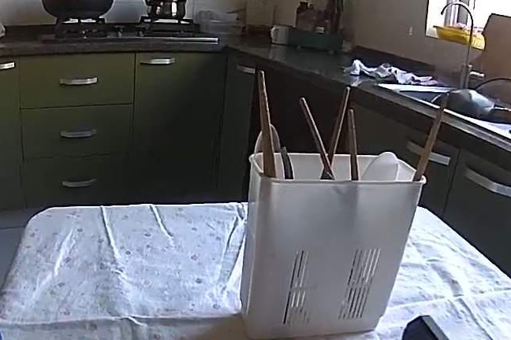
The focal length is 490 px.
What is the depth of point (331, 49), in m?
2.066
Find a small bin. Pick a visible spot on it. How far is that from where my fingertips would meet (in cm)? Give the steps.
Where the fingertips would meet: at (199, 314), depth: about 13.1 cm
Small bin: at (324, 245), depth: about 38.3 cm
Forward = object depth - fingertip depth = 38.3 - 13.1 = 25.2 cm
Right of the fingertips: about 10.1 cm
Down from the fingertips: about 1.2 cm
Straight-line distance = sqrt(forward^2 + right^2 + down^2) = sqrt(25.2^2 + 10.1^2 + 1.2^2) = 27.2 cm
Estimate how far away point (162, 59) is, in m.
1.952
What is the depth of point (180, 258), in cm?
54.5
